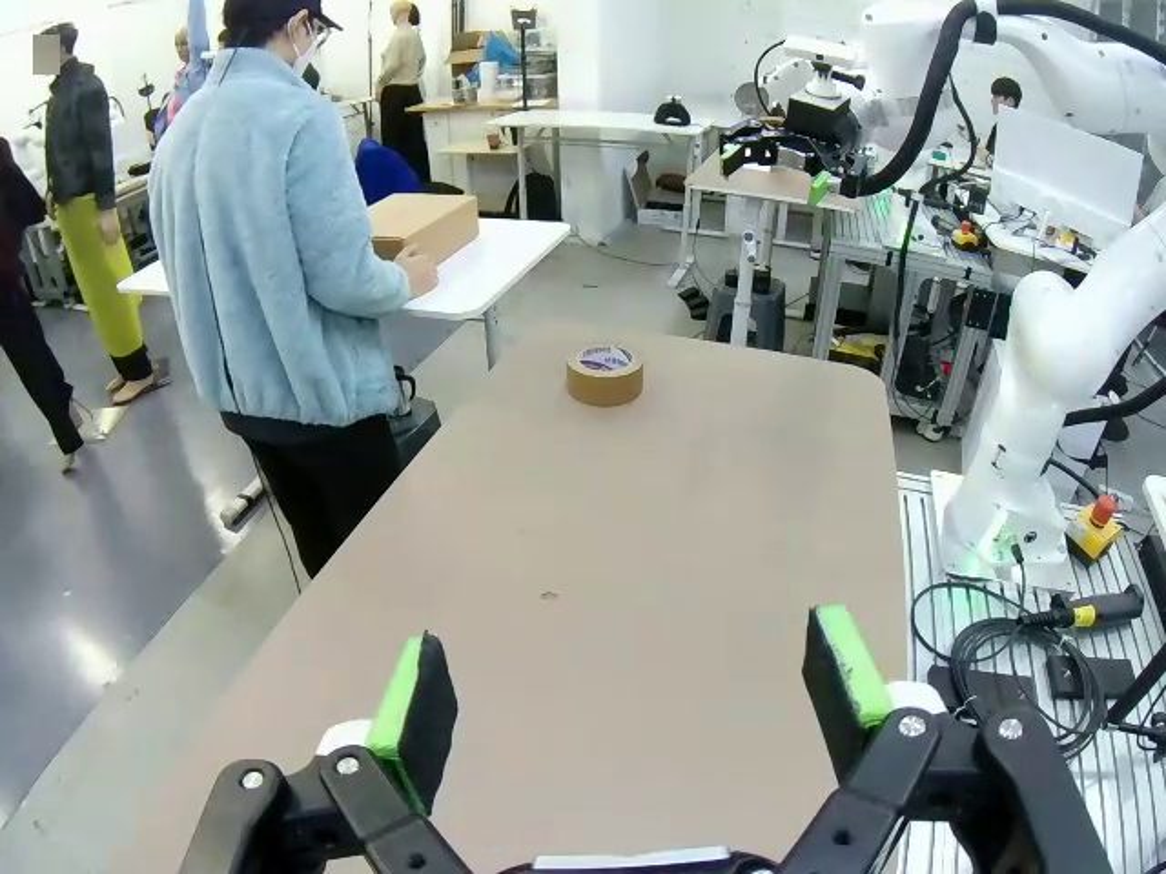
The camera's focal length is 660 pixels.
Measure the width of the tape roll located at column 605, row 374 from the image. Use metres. The tape roll located at column 605, row 374 is approximately 0.105 metres in width.
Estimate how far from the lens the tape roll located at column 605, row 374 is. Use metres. In camera coordinates, the tape roll located at column 605, row 374 has a depth of 0.915 metres.
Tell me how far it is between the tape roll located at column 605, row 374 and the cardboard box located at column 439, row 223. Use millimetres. In the real scene, the tape roll located at column 605, row 374 and the cardboard box located at column 439, row 223 are separated by 693 millimetres, point to point.
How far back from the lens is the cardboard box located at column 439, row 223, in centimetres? The camera sees the cardboard box located at column 439, row 223 at a depth of 137.4 centimetres.
